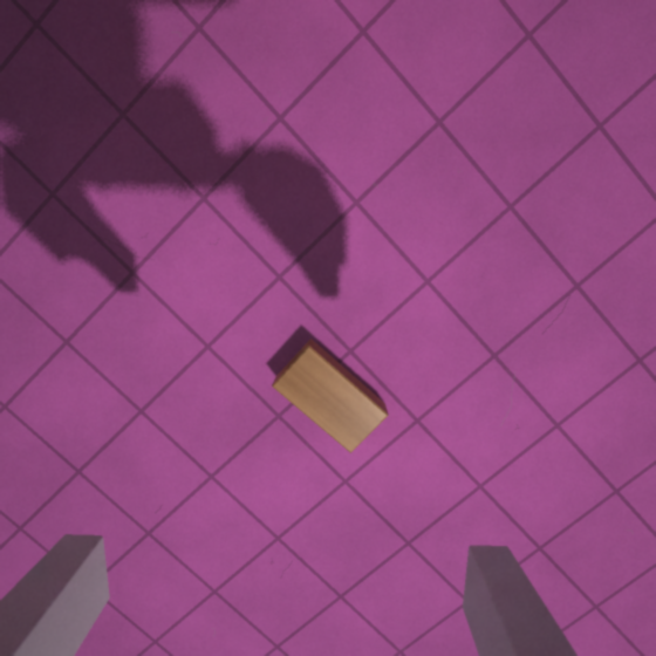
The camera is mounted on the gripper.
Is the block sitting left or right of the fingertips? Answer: right
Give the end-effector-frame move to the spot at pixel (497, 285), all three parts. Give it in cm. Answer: right 9.5, up 5.4, forward 13.2
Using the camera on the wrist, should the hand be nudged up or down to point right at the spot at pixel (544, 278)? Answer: up
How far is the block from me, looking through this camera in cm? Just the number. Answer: 21.5
